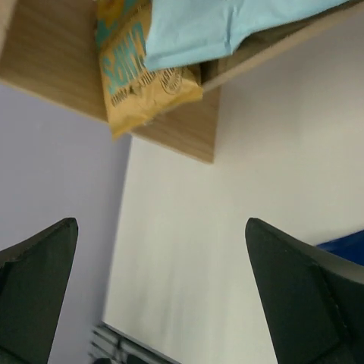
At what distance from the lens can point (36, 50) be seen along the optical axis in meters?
0.415

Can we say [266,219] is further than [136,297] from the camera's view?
No

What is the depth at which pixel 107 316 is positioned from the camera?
80.5 cm

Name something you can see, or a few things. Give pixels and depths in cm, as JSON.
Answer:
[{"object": "shelf", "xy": [70, 67], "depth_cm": 44.4}, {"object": "pale blue bag", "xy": [222, 27], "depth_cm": 26.1}, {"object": "tan bag", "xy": [143, 83], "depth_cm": 37.7}]

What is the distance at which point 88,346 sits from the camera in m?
0.824

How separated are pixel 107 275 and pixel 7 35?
69.2 centimetres

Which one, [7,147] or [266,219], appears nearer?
[266,219]

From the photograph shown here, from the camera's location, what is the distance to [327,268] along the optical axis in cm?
8.4

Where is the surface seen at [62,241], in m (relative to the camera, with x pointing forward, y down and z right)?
(0.123, 0.025, -0.051)

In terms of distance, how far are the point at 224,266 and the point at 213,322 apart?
9.8cm

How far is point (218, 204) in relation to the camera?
581mm

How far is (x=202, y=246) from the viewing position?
585mm

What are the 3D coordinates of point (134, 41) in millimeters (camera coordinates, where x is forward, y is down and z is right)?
(363, -174, -59)

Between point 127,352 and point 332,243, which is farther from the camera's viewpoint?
point 127,352

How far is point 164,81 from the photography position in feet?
1.127

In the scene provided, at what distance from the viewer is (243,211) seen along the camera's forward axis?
52.7cm

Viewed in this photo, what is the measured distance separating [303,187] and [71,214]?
25.15 inches

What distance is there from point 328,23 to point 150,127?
33.7cm
